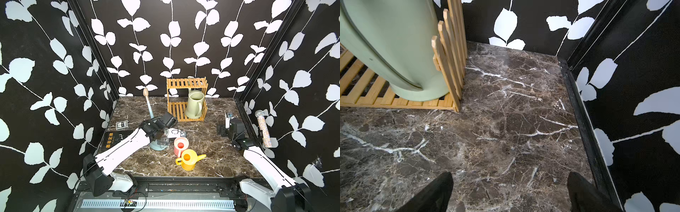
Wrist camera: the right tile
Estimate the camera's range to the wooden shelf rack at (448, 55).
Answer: 21.2 centimeters
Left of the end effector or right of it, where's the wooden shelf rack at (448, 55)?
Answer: left
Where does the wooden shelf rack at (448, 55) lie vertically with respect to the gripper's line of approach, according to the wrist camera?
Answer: 7.3 centimeters up
